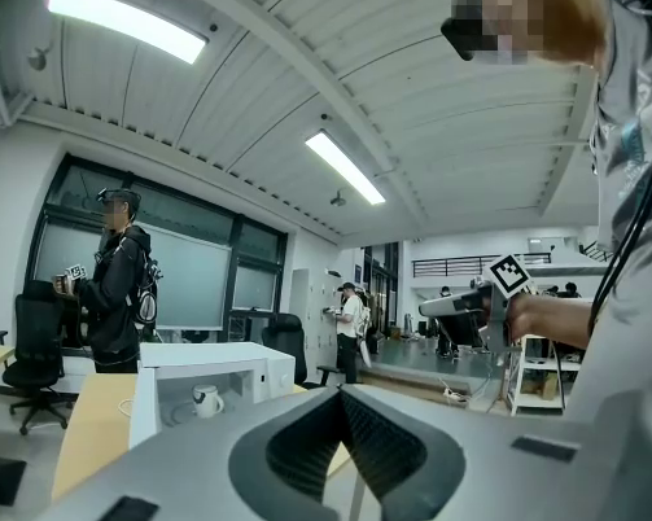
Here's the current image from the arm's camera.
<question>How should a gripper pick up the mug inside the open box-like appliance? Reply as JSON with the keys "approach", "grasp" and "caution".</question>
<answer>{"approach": "enter through the open front", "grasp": "close gently around the mug's body or its handle", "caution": "keep it upright and avoid bumping the walls of the box"}</answer>
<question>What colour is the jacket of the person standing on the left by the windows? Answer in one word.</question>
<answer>Black</answer>
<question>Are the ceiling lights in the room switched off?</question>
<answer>No, they are lit.</answer>
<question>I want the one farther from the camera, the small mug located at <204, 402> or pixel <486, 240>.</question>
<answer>Pixel <486, 240>.</answer>
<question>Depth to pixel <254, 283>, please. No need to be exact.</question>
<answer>3.2 m.</answer>
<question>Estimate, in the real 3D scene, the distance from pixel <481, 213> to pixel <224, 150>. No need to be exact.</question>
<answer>3.9 m.</answer>
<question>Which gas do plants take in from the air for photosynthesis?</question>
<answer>Carbon dioxide</answer>
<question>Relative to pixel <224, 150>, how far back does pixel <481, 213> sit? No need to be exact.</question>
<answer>0.6 m.</answer>
